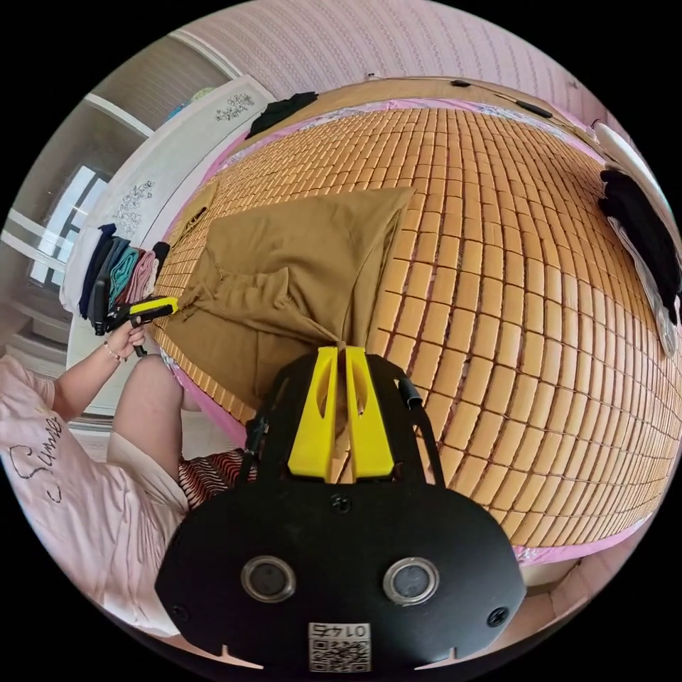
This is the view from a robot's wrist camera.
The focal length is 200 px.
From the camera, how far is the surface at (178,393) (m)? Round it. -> around 0.41 m
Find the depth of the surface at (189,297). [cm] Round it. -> around 32 cm
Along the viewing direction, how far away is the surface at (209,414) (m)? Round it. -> around 0.27 m
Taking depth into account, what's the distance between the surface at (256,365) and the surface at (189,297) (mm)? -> around 264 mm
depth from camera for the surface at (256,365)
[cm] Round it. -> around 22 cm
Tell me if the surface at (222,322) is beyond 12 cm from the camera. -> yes
